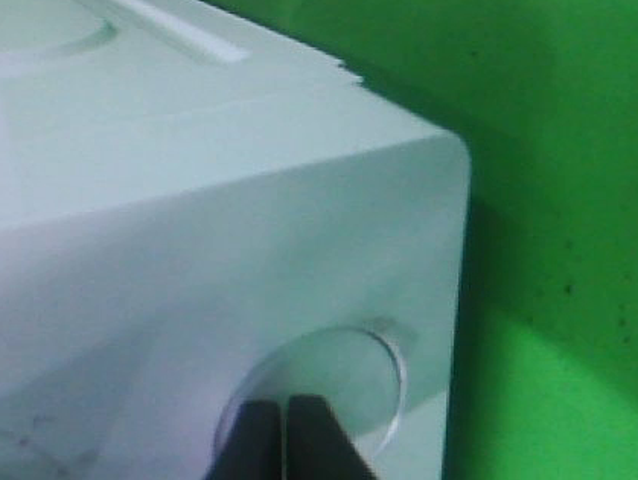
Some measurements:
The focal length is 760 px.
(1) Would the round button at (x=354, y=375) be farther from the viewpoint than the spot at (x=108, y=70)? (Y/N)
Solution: N
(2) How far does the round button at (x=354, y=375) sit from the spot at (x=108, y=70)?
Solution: ~7 cm
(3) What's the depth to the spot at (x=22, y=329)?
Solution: ~9 cm
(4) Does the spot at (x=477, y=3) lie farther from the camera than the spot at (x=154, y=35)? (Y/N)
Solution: N
